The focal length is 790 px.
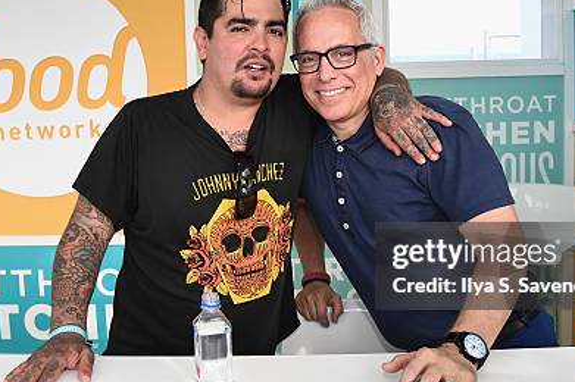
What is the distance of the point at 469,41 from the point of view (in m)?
3.53

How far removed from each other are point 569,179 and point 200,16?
1.98 m

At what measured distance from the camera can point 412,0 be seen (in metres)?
3.53

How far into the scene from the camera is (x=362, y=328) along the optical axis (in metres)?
2.00

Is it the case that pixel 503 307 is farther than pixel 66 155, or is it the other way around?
pixel 66 155

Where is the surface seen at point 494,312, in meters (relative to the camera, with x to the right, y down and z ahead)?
(0.43, 0.25, 1.64)

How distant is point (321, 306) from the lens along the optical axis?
6.61ft

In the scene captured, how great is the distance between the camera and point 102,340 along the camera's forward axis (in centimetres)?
373

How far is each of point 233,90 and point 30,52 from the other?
1.88 meters

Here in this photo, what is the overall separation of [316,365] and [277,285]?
0.58m

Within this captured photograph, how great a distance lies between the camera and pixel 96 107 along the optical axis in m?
3.61

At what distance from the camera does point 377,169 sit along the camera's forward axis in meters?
1.88

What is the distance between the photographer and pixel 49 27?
357 cm

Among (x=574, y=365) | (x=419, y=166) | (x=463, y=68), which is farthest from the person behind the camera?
(x=463, y=68)

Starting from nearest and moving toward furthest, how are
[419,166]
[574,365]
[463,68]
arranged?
[574,365] → [419,166] → [463,68]

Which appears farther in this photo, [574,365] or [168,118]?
[168,118]

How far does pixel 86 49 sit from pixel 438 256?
224 cm

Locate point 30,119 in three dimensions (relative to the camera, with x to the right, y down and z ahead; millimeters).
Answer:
(-1185, -329, 3633)

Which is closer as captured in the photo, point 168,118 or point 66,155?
point 168,118

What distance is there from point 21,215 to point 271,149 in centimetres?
205

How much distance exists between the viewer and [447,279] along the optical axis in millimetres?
1959

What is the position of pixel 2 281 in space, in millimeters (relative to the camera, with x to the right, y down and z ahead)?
(-1343, 425, 3737)

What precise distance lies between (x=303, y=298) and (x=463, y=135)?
0.61m
